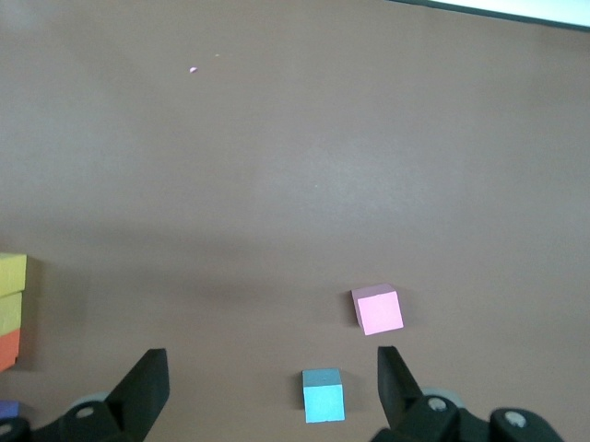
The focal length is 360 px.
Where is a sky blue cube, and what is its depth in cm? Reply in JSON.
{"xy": [323, 382], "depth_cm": 56.6}
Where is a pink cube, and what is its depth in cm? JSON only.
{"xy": [375, 301], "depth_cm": 54.9}
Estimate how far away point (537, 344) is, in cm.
61.2
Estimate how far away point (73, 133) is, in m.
0.583
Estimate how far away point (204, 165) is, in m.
0.589
